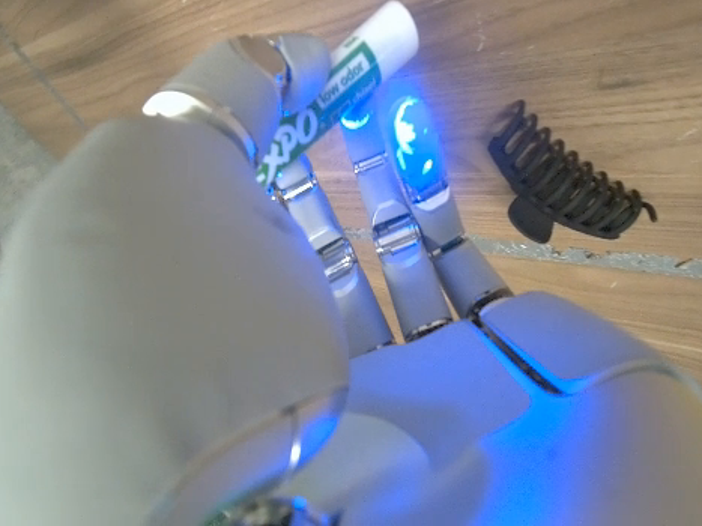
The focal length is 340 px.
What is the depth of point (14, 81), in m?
0.53
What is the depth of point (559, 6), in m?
0.18
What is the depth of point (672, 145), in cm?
20.6
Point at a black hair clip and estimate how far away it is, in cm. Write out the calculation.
Location: (568, 196)
Opposite edges: (490, 141), (612, 238)
Span in pixels = √((612 - 490)² + (238 - 141)²) = 156 px
Physical span ≈ 10.5 cm
Depth = focal length · physical span / span in pixels = 340 · 10.5 / 156 = 22.9 cm
